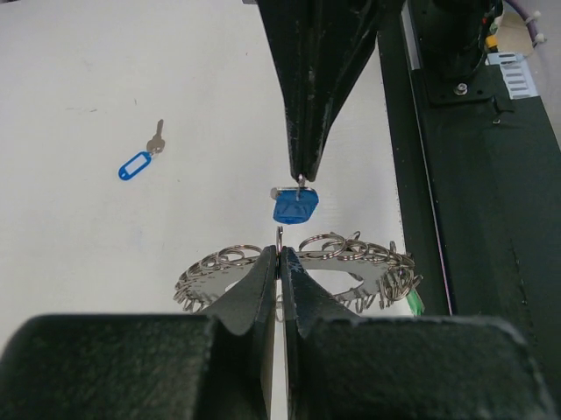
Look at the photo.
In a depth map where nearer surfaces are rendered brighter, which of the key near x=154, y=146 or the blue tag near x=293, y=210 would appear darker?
The key.
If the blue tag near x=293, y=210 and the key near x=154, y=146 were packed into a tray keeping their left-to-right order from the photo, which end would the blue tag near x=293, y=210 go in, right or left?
Right.
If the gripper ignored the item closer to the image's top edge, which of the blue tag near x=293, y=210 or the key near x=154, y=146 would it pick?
The blue tag.
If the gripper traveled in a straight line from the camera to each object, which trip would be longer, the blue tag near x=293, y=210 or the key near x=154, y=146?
The key.
